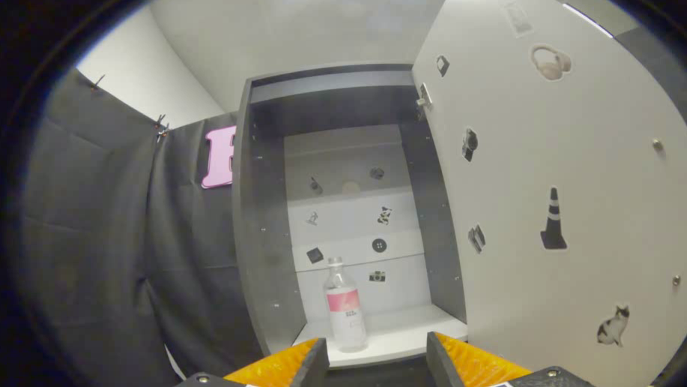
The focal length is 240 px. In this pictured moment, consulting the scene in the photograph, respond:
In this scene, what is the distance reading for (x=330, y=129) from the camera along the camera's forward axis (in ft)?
2.554

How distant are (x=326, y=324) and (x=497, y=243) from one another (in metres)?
0.521

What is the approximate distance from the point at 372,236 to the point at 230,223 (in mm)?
602

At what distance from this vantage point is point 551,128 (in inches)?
6.07

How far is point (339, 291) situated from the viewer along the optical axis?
0.394 metres

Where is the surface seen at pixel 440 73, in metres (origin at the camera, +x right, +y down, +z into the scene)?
(0.163, -0.252, 0.354)

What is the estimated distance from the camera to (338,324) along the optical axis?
38.0 cm

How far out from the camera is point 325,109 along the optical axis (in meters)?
0.608

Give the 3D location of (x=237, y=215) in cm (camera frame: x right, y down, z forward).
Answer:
(-18.2, 3.8, 37.7)

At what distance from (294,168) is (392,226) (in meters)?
0.370

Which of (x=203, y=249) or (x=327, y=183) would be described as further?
(x=203, y=249)

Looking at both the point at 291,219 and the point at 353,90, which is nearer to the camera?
the point at 353,90

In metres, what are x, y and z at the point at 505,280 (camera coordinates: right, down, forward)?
(0.207, 0.125, 0.237)

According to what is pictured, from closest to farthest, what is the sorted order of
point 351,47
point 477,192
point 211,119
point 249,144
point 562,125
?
point 562,125
point 477,192
point 249,144
point 211,119
point 351,47

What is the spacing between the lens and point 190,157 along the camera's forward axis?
1019mm

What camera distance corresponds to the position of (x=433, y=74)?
385 mm

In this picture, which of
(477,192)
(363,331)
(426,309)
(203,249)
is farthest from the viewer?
(203,249)

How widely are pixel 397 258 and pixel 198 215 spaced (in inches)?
33.31

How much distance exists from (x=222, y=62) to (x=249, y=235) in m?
2.486

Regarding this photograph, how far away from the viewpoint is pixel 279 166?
0.682 m

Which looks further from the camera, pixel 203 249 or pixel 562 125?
pixel 203 249

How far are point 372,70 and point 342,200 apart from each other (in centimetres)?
42.5

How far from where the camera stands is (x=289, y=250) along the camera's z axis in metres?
0.639
